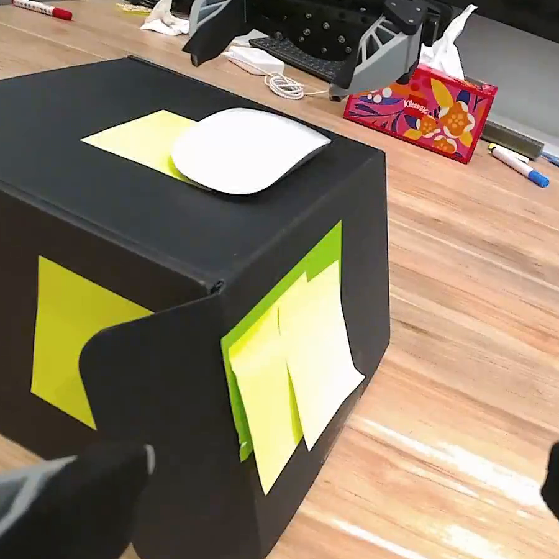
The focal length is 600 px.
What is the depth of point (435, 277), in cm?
62.1
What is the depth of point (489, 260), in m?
0.698
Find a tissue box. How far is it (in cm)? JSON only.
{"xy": [438, 114], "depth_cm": 97.4}
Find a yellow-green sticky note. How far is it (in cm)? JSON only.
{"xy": [74, 307], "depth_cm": 25.1}
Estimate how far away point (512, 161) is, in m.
1.060
